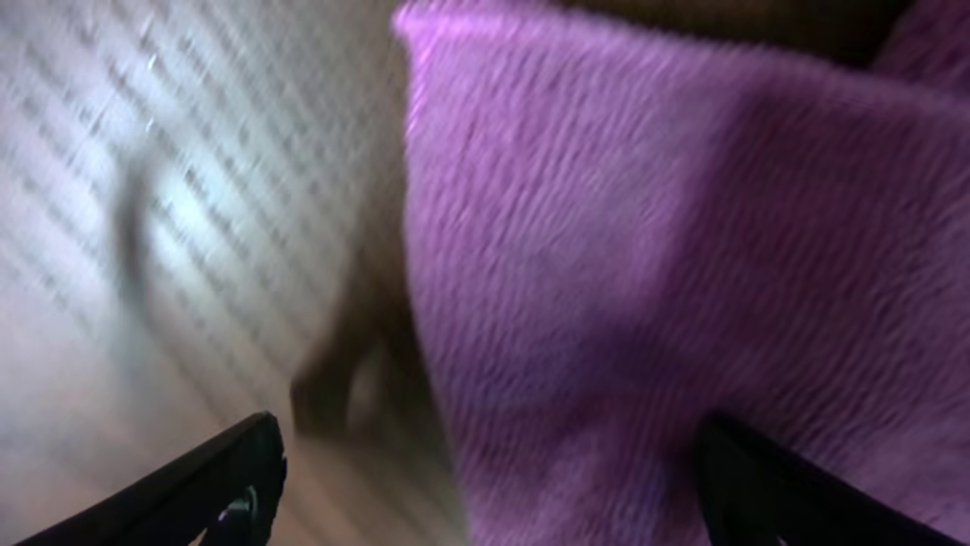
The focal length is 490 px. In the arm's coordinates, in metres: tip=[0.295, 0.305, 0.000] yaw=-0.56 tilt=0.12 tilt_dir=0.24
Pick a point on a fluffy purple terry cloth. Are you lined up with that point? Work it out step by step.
Fluffy purple terry cloth: pixel (688, 197)
Spot straight below the gripper: (478, 445)
Error right in the image ≈ 0.033 m
Error up in the image ≈ 0.049 m
Image right, in the arm's axes = (cos(yaw), sin(yaw)) = (cos(-0.56), sin(-0.56)) = (0.847, -0.531)
Image up, in the arm's axes = (-sin(yaw), cos(yaw)) = (0.531, 0.847)
Move = error right × image right + error up × image up = 0.033 × (0.847, -0.531) + 0.049 × (0.531, 0.847) = (0.054, 0.024) m
New position = tip + move = (0.295, 0.305) + (0.054, 0.024) = (0.349, 0.329) m
Distance to move = √(0.054² + 0.024²) = 0.059 m
Lined up (within 0.02 m)? 0.059 ≥ 0.02, so no
